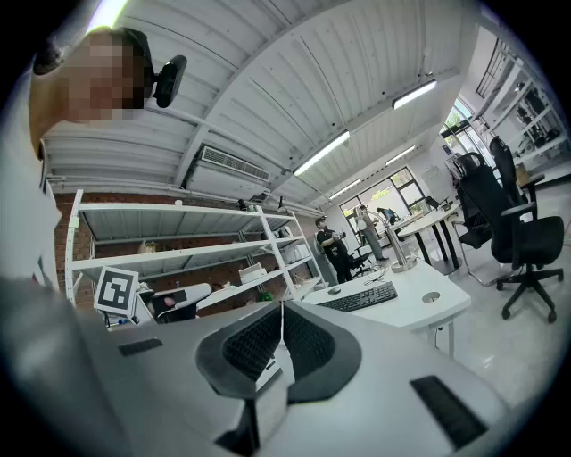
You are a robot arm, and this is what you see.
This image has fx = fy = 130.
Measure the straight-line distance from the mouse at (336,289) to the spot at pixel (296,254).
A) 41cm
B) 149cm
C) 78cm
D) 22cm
B
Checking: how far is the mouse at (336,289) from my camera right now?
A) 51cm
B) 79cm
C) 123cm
B
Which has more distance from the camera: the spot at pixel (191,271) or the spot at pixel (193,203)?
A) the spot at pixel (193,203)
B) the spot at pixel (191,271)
A
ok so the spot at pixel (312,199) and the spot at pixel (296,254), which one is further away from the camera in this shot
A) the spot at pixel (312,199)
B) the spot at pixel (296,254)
A
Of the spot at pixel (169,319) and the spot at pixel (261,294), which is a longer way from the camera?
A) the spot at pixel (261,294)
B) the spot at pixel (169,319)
A
